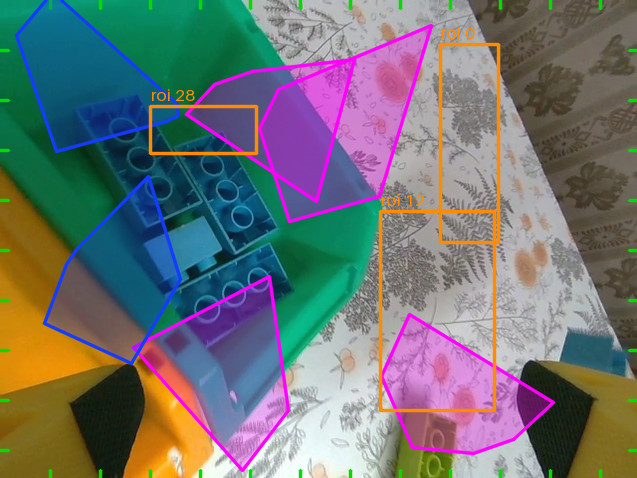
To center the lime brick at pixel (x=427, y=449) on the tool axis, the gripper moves 6.8 cm right and 16.7 cm down.
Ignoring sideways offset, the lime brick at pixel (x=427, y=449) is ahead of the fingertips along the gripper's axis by 10.1 cm.
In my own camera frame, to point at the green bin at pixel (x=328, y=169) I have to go up.
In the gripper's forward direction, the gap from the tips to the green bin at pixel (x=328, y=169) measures 11.9 cm.
